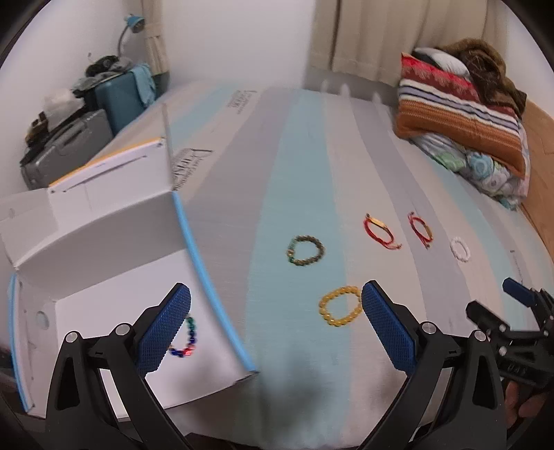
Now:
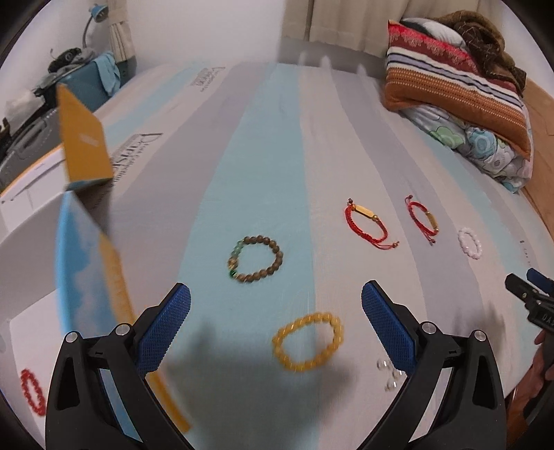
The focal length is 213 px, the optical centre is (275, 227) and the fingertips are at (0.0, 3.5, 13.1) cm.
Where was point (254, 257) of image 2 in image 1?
[305, 250]
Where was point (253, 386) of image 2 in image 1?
[307, 335]
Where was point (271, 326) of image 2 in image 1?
[318, 295]
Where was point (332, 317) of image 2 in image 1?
[357, 290]
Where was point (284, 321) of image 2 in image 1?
[327, 291]
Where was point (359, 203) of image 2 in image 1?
[373, 217]
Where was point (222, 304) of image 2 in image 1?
[285, 279]
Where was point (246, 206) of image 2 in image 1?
[294, 215]
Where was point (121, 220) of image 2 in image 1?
[192, 221]
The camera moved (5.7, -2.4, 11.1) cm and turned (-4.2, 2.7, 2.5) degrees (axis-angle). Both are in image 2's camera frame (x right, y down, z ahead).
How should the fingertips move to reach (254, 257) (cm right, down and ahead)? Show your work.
Match in image 1: (305, 250)
Lens distortion: small
Corrected for the turn = (305, 250) rotated by (4.2, -2.7, -2.5) degrees = (295, 233)
Shift in x = 295 - 254 = 41 px
Pixels from centre = 295 - 275 = 20 px
Depth = (focal length × move right - pixels from centre × move ahead) / shift = (213 × 5.7 - 20 × 11.1) / 41 = (1214.1 - 222) / 41 = 992.1 / 41 = 24.2 cm
Right of the camera = (x - centre x) × depth / focal length = (254 - 275) × 24.2 / 213 = -2.4 cm
Down from the camera = (y - centre y) × depth / focal length = (257 - 227) × 24.2 / 213 = 3.4 cm
Offset = (right, down, depth) - fingertips = (-2.4, 3.4, 24.2) - (0.0, 3.5, 13.1) = (-2.4, -0.1, 11.1) cm
Would the fingertips close on that exact spot? no
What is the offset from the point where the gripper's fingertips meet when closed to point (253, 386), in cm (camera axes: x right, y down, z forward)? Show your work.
Match in image 1: (307, 335)
Lens distortion: too large to triangulate
Estimated depth ≈ 15.8 cm
Right of the camera ≈ -2.0 cm
Down from the camera ≈ 14.9 cm
Offset = (right, down, depth) - fingertips = (-2.0, 14.9, 15.8) - (0.0, 3.5, 13.1) = (-2.0, 11.4, 2.7) cm
Would the fingertips close on that exact spot? no
